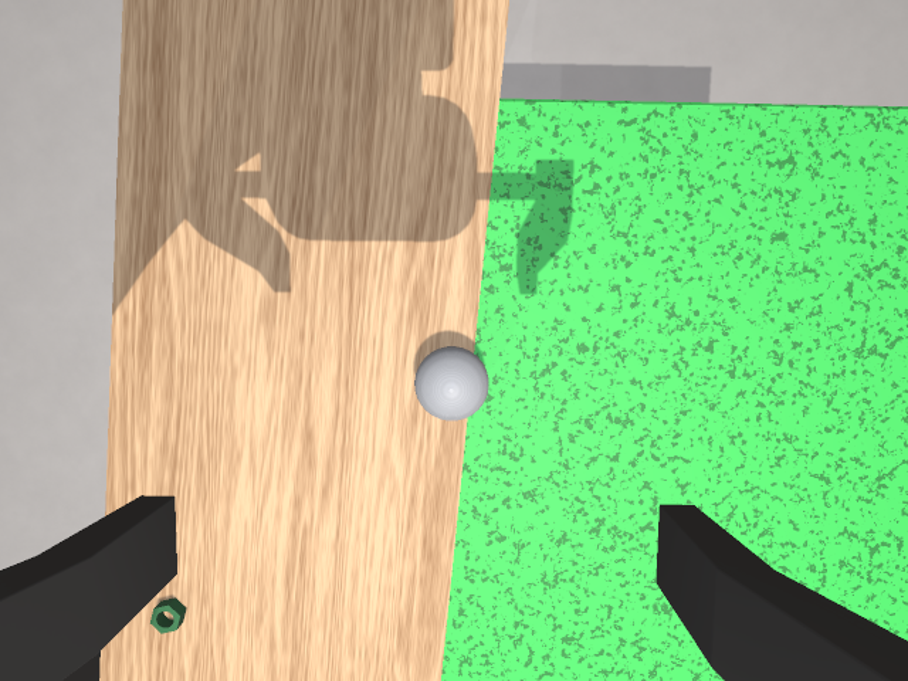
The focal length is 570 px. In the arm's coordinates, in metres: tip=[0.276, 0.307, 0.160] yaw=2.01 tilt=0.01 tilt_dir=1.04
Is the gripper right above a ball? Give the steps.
Ball: pixel (451, 383)
Where the gripper would land: (439, 398)
Gap right in the picture ≈ 0.006 m
Gap up in the picture ≈ 0.008 m
Picture right, in the arm's axes = (cos(yaw), sin(yaw)) = (cos(2.01), sin(2.01)) = (-0.425, 0.905)
Picture up, in the arm's axes = (-sin(yaw), cos(yaw)) = (-0.905, -0.425)
Move = gap right × picture right + gap up × picture up = 0.006 × (-0.425, 0.905) + 0.008 × (-0.905, -0.425) = (-0.010, 0.002) m
Target = tip + move = (0.276, 0.307) + (-0.010, 0.002) = (0.266, 0.309) m
Distance to move = √((-0.010)² + 0.002²) = 0.010 m
Lined up (within 0.02 m)? 0.010 < 0.02, so yes
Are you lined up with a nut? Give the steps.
Nut: pixel (163, 620)
Where the gripper would land: (439, 398)
Gap right in the picture ≈ -0.163 m
Gap up in the picture ≈ -0.143 m
Picture right, in the arm's axes = (cos(yaw), sin(yaw)) = (cos(2.01), sin(2.01)) = (-0.425, 0.905)
Picture up, in the arm's axes = (-sin(yaw), cos(yaw)) = (-0.905, -0.425)
Move = gap right × picture right + gap up × picture up = -0.163 × (-0.425, 0.905) + (-0.143) × (-0.905, -0.425) = (0.199, -0.087) m
Target = tip + move = (0.276, 0.307) + (0.199, -0.087) = (0.475, 0.220) m
Distance to move = √(0.199² + (-0.087)²) = 0.217 m
Lined up (within 0.02 m)? 0.217 ≥ 0.02, so no
